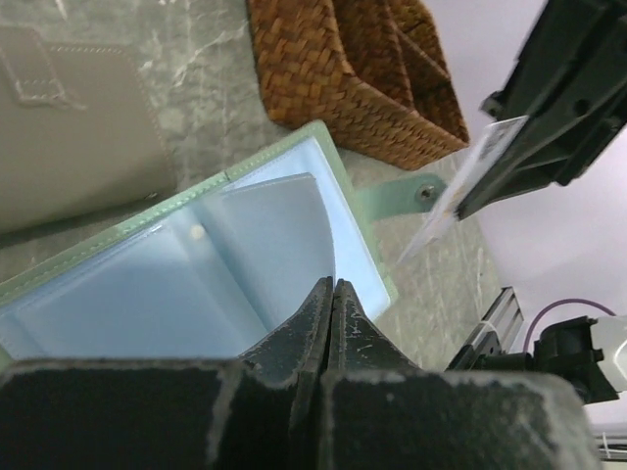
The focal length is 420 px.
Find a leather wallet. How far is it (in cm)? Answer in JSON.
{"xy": [54, 154], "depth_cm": 17.7}
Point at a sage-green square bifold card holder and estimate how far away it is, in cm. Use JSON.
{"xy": [189, 279], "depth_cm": 16.3}
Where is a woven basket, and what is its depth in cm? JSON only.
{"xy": [360, 88], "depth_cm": 31.2}
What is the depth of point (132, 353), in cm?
14.8
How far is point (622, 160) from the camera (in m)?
0.654
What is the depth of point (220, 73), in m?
0.304
